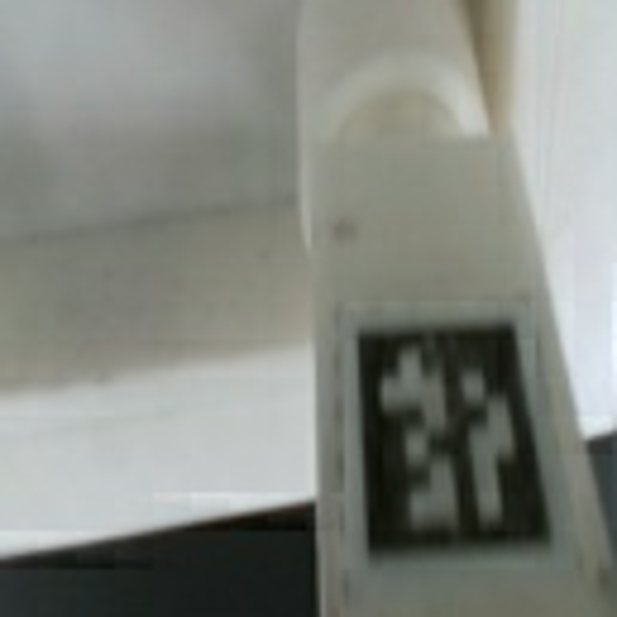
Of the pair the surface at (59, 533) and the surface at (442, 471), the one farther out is the surface at (59, 533).
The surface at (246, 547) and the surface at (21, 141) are 89mm apart.
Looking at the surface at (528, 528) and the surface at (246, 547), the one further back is the surface at (246, 547).
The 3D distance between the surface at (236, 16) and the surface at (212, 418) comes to 45mm.
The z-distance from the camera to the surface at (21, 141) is 157mm.
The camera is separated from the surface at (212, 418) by 154mm.
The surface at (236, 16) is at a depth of 147mm.
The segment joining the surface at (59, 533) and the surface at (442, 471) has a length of 104mm.
